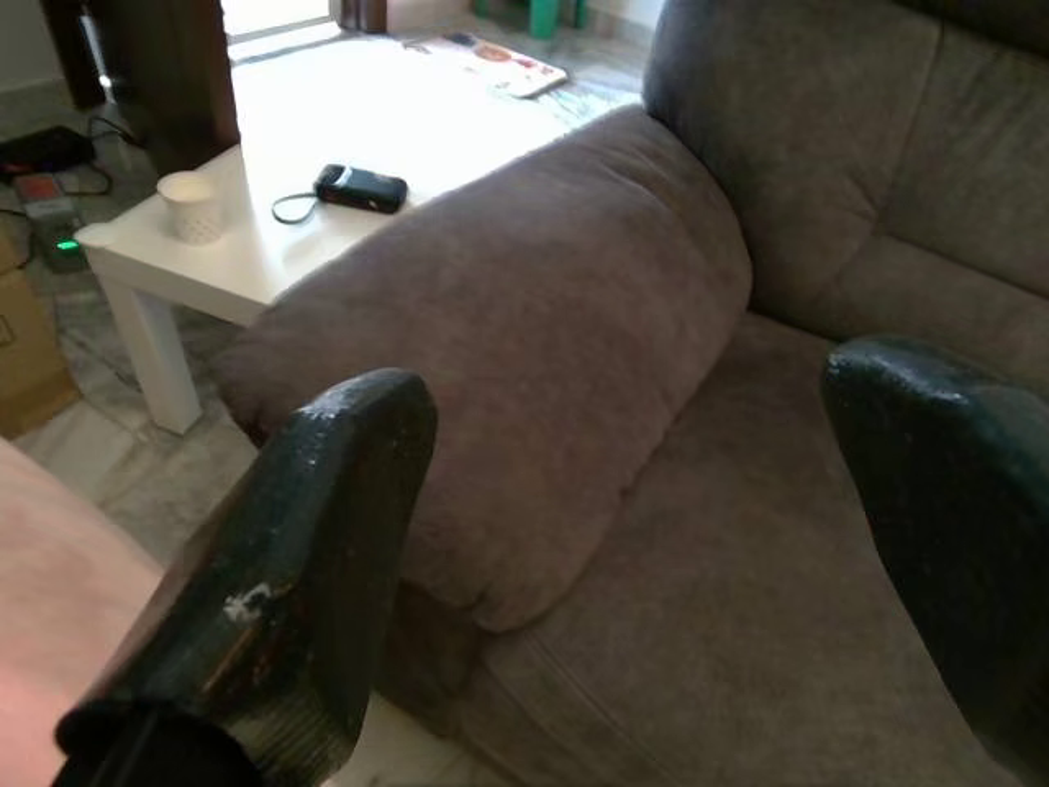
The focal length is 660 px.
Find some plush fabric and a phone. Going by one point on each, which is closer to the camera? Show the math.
Plush fabric: at (563, 299), depth ≈ 47.5 cm
Phone: at (351, 187), depth ≈ 90.1 cm
Compare the depths: 47.5 < 90.1
Answer: plush fabric
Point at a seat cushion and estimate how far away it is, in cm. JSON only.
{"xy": [733, 643], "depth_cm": 44.0}
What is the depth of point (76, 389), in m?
1.013
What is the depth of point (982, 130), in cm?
62.6
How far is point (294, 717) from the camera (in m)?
0.060
